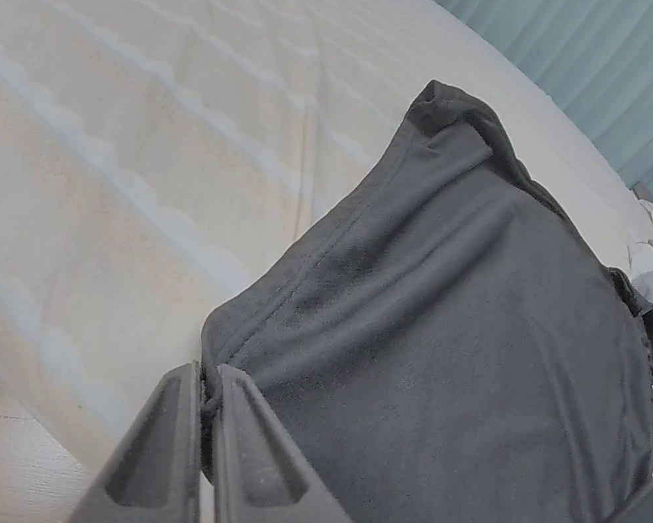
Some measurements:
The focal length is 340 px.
From the camera, how far is pixel column 106, row 239? No need to be exact. Reply in plain English. The depth is 5 in.
From the camera, how far is pixel column 184, row 322? No need to be exact. Reply in plain English. The depth is 5 in.
From the camera, how far is pixel column 174, row 179? No need to be exact. Reply in plain English. The depth is 6 in.
From the camera, how far is pixel column 287, row 362? No need to be exact. Reply in plain English. The depth is 5 in.
From the camera, how far is pixel column 27, row 55? No need to be exact. Reply in plain English. The depth is 5 in.
From the camera, how far is pixel column 67, row 419? No need to be exact. Reply in plain English. The depth is 4 in.
Give an estimate of the distance between pixel column 27, row 55 and pixel column 184, row 322. No need to be exact. Reply in plain English. Around 8 in.
